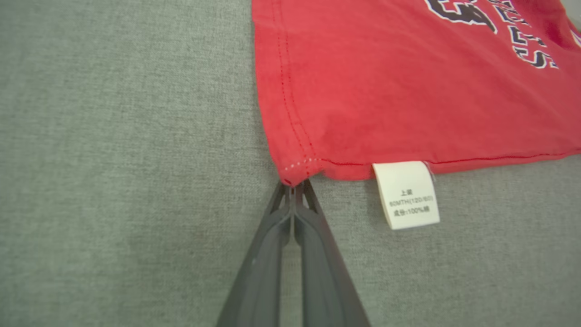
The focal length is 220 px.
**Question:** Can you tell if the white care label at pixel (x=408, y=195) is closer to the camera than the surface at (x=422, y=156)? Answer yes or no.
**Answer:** Yes.

